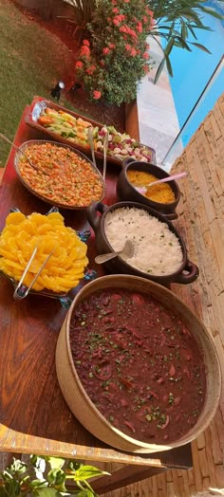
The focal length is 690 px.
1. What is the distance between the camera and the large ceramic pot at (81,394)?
1.41 m
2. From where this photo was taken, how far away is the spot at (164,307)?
1.72 m
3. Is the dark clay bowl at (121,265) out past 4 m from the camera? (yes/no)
no
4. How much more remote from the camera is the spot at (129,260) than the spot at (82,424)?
0.31 m
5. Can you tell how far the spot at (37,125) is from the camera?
2.17 m
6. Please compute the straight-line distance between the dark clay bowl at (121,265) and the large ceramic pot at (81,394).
0.43 m
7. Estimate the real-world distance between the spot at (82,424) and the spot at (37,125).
1.04 m
